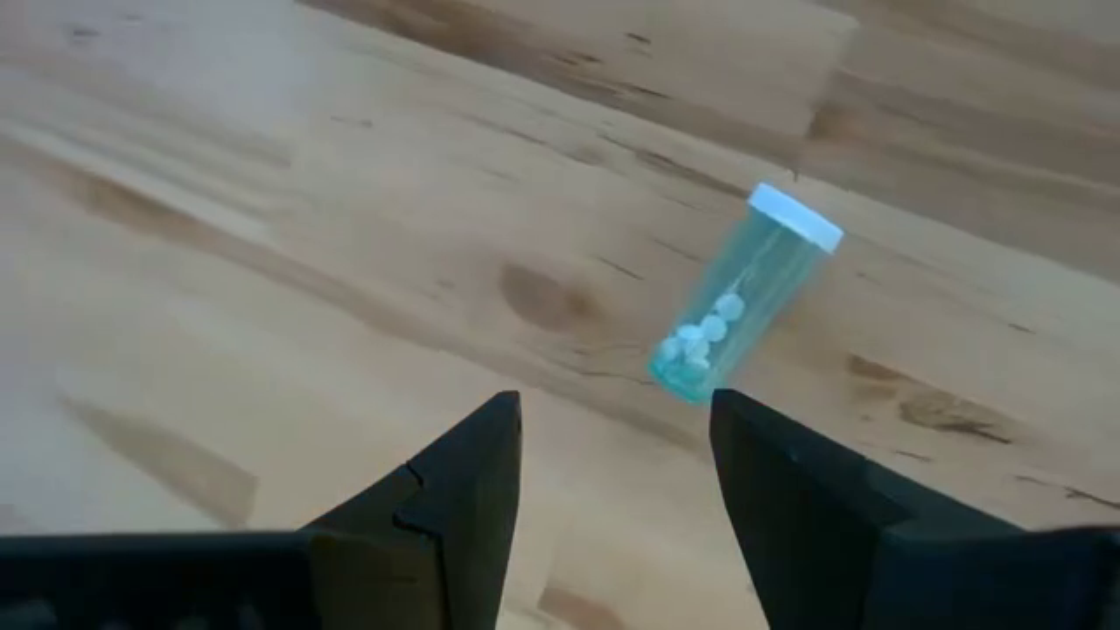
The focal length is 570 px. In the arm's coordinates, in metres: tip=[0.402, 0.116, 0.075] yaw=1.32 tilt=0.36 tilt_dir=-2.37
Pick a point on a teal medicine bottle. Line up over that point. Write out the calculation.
Teal medicine bottle: at (739, 301)
Where the gripper would land: (675, 336)
Gap right in the picture: about 0.019 m
Gap up in the picture: about 0.011 m
Picture right, in the arm's axes = (cos(yaw), sin(yaw)) = (cos(1.32), sin(1.32)) = (0.248, 0.969)
Picture up, in the arm's axes = (-sin(yaw), cos(yaw)) = (-0.969, 0.248)
Move = gap right * picture right + gap up * picture up = 0.019 * (0.248, 0.969) + 0.011 * (-0.969, 0.248) = (-0.006, 0.021) m
Goal = tip + move = (0.402, 0.116) + (-0.006, 0.021) = (0.396, 0.137) m
Length of the move = sqrt((-0.006)^2 + 0.021^2) = 0.022 m
Already lined up (within 0.02 m)? 0.022 >= 0.02, so no
